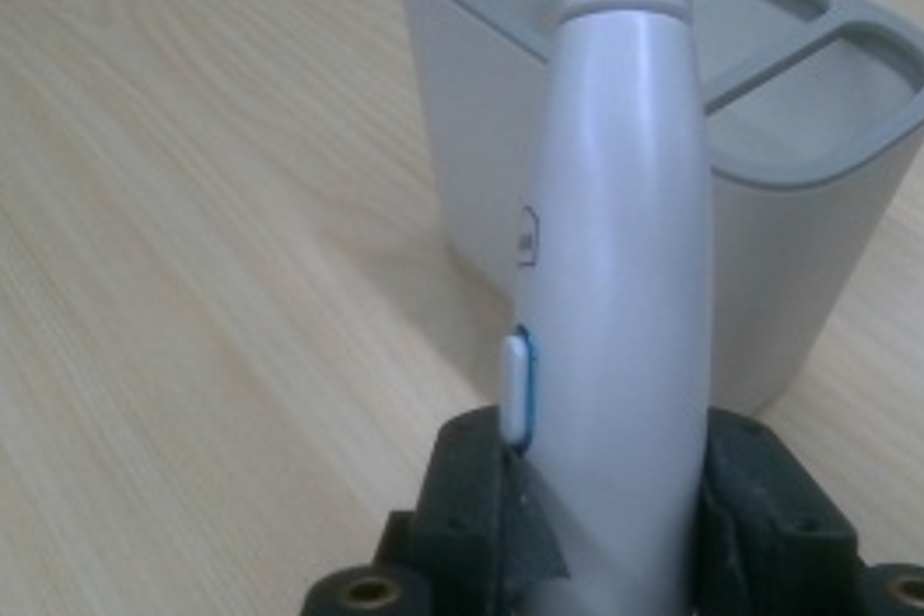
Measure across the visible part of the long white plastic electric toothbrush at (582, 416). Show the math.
Real span: about 2.3 cm
Edge pixels: (505, 416), (705, 416)
Apparent span = 705 - 505 = 200 px
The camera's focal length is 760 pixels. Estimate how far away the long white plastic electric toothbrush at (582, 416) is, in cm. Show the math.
Depth = focal length * real span / apparent span = 760 * 2.3 / 200 = 8.7 cm
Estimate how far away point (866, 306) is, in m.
0.284
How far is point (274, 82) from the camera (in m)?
0.354
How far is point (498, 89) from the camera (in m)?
0.202
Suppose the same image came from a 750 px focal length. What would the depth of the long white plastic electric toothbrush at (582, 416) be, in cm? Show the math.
Depth = focal length * real span / apparent span = 750 * 2.3 / 200 = 8.6 cm
